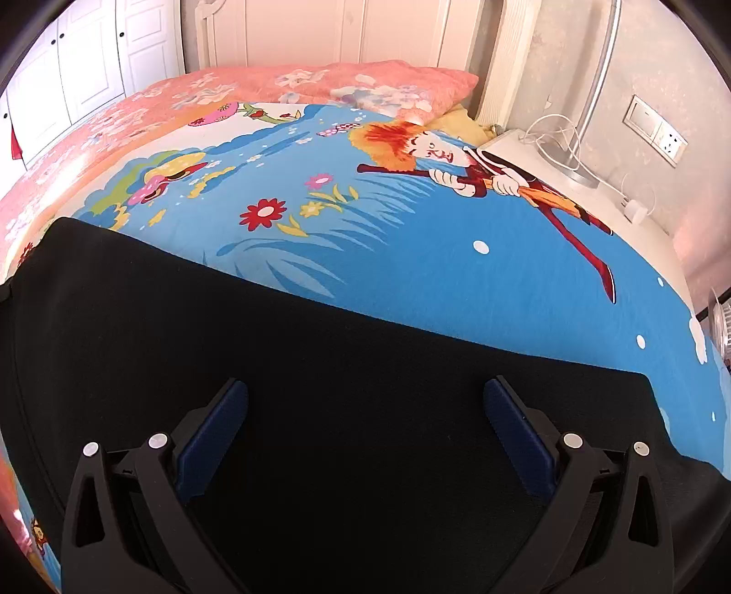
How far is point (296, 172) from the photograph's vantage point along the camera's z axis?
22.1 centimetres

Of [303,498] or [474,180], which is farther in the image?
[474,180]

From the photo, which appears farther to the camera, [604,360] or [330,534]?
[604,360]

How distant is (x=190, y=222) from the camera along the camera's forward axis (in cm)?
18.2

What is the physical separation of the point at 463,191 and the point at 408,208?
0.062 m

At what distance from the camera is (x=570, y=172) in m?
0.368

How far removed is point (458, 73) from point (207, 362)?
664mm

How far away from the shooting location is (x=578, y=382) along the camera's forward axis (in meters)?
0.102

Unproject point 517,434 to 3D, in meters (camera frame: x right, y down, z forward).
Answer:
(0.049, 0.042, 0.076)

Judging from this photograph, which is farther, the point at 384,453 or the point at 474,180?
the point at 474,180

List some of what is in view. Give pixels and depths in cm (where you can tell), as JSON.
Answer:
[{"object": "white headboard", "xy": [346, 32]}, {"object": "nightstand", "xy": [594, 192], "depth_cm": 36.0}, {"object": "pants", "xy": [319, 365], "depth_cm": 11.1}]

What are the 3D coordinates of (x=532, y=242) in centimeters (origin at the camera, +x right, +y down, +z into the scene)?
(12.8, -4.8, 18.9)

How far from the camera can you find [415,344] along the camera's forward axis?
0.117 metres

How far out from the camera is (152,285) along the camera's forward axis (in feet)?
0.430

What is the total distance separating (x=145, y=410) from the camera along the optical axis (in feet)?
0.305

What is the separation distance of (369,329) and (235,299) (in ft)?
0.219

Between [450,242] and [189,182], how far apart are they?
0.256m

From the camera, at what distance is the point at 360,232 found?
17.6cm
